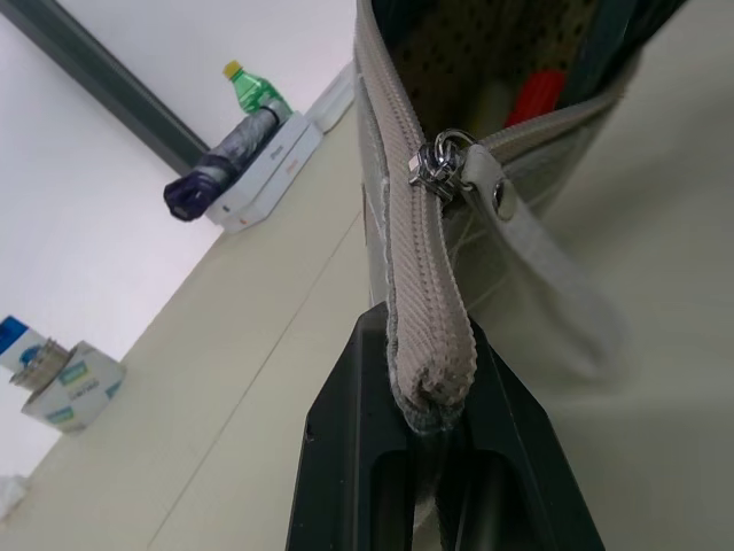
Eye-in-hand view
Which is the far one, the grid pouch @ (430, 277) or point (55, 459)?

Point (55, 459).

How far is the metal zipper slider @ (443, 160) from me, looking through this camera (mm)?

Approx. 76 millimeters.

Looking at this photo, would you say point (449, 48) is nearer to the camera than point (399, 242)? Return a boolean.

False

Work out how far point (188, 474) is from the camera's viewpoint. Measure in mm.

Approx. 286 millimeters.

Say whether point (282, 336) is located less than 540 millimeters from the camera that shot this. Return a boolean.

True

